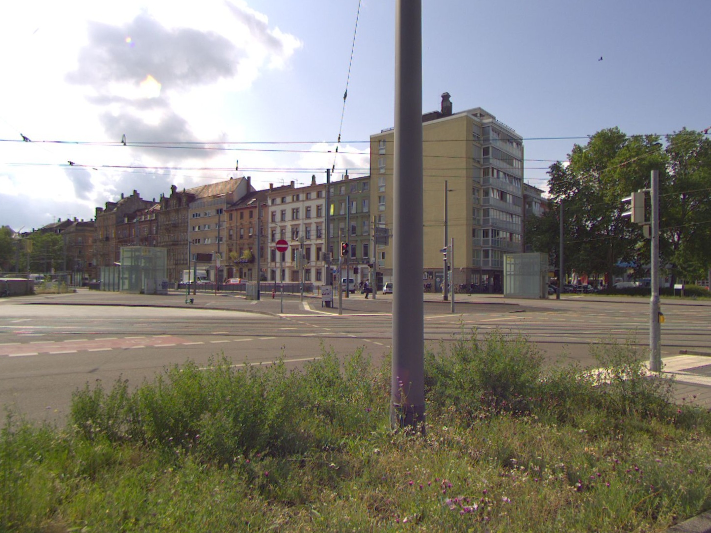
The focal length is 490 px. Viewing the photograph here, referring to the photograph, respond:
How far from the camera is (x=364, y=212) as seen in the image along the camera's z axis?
75.3 meters

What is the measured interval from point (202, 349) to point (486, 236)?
62.1 m

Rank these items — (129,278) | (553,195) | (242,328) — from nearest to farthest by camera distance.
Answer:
(242,328)
(129,278)
(553,195)

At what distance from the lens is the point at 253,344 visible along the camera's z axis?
10804mm

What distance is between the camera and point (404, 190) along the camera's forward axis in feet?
232

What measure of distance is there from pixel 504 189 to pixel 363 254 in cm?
2218

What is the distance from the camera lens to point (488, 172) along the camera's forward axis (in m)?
67.9

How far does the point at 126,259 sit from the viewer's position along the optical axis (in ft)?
146

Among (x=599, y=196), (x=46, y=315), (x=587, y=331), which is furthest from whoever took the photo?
(x=599, y=196)

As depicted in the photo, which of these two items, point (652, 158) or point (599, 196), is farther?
point (599, 196)

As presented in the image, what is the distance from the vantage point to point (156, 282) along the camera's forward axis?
43499 mm

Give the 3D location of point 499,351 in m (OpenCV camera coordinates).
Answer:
(1.78, 1.02, 6.22)

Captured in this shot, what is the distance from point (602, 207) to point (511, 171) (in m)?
16.0

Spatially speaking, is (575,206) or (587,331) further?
(575,206)

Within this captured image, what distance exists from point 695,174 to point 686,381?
6213 cm

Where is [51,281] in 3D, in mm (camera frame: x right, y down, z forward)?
(-33195, 1599, 50675)

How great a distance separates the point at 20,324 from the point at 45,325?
868 millimetres

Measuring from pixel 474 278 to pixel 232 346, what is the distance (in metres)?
60.0

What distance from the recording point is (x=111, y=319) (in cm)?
1595

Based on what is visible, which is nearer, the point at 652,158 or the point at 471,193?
the point at 652,158

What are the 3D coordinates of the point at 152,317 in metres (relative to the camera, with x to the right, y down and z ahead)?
(-7.33, 1.78, 16.99)

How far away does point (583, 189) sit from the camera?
208 feet

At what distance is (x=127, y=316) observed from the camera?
1726cm
